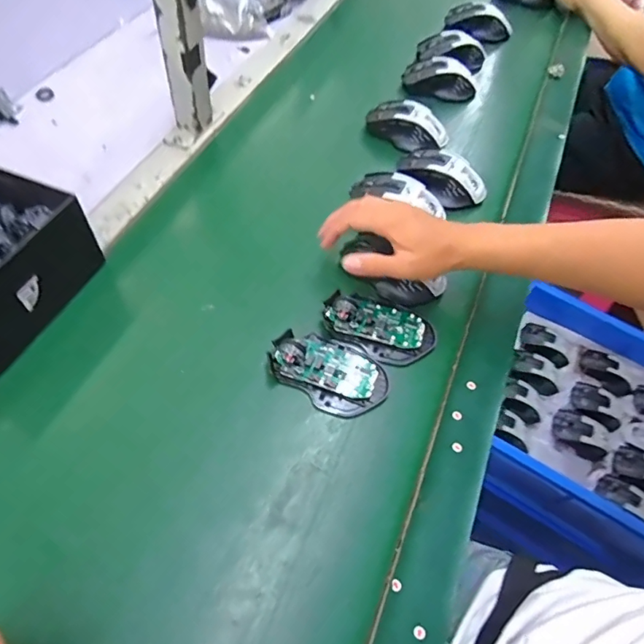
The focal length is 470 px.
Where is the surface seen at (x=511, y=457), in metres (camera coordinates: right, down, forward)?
(0.307, 0.223, 0.766)

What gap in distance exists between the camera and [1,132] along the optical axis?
65.8 centimetres

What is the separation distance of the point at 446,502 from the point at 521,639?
0.131m

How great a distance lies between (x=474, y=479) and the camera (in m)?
0.405

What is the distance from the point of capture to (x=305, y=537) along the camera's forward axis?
0.363m

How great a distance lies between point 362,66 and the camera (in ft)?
3.931

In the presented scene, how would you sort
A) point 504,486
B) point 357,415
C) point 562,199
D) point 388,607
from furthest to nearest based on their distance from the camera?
point 562,199 > point 504,486 > point 357,415 > point 388,607

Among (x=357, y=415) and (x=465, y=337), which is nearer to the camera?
(x=357, y=415)

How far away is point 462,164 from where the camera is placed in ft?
2.025

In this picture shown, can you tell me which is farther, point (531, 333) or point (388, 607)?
point (531, 333)

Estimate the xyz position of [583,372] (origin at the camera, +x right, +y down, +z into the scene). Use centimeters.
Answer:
(51.4, 10.3, 94.9)

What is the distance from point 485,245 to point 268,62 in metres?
0.553

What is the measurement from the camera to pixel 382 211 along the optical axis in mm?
472

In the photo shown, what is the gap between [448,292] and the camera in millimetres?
529

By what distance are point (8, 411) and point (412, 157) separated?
0.557 metres

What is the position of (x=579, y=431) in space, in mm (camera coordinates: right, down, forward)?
(463, 201, 860)

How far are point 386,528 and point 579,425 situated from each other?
0.627 metres

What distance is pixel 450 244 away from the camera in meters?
0.453

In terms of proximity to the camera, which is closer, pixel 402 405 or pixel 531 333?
pixel 402 405

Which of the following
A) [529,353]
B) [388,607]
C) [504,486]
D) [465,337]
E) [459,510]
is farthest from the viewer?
[529,353]

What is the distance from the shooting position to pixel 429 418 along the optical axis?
1.452 feet

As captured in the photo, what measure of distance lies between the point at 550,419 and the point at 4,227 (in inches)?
35.35

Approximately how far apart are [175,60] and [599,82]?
3.136 feet
